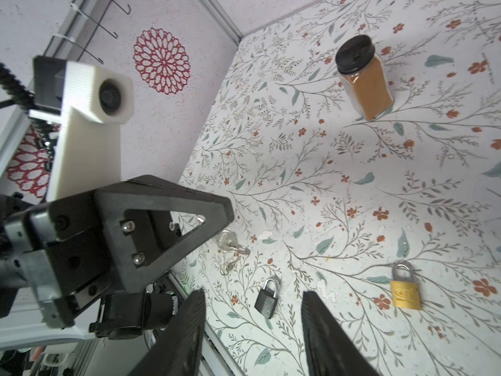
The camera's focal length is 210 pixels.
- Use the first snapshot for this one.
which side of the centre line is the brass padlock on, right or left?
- right
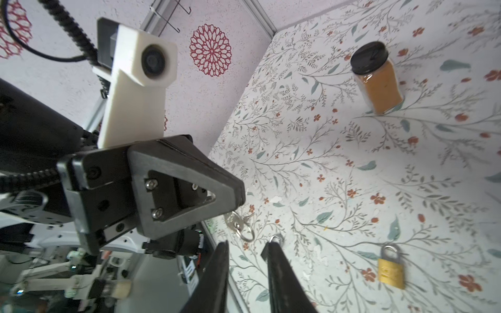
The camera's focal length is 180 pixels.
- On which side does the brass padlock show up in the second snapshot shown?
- right
